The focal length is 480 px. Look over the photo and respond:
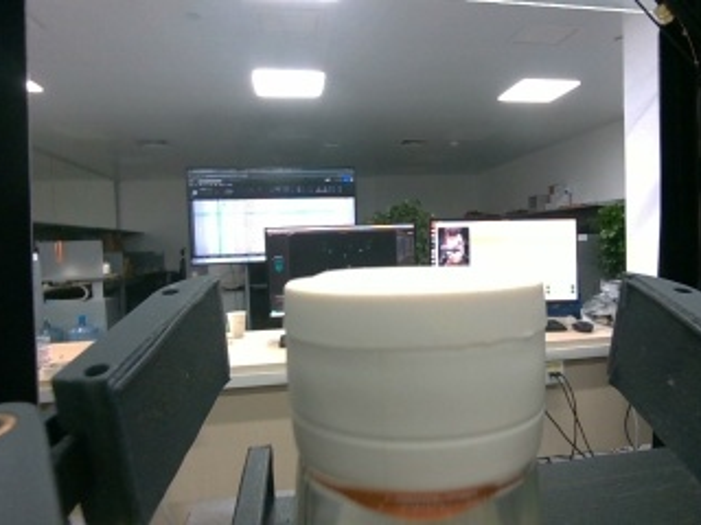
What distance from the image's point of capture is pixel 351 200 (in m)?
5.430

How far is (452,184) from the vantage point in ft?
19.260

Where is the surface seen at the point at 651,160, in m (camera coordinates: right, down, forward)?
(1.294, -0.438, 1.950)

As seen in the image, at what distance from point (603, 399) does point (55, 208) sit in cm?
591.4

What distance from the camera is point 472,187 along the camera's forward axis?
5.930m

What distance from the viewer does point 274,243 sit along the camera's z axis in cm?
163.0

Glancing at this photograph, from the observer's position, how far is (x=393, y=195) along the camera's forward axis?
18.859 ft

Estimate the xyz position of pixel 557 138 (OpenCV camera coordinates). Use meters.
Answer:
(2.232, -1.333, 4.973)

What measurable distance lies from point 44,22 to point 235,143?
2.216 metres

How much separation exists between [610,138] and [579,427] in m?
4.014

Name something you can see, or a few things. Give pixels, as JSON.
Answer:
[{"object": "white-lidded jar", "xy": [415, 379]}]

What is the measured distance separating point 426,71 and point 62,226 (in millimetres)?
4245

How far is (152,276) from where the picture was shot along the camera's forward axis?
19.377ft

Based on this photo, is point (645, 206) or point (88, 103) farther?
point (88, 103)

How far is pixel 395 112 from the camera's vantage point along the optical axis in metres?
4.516

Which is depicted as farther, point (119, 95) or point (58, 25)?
point (119, 95)

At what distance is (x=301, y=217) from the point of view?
5141 millimetres

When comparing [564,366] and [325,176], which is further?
[325,176]
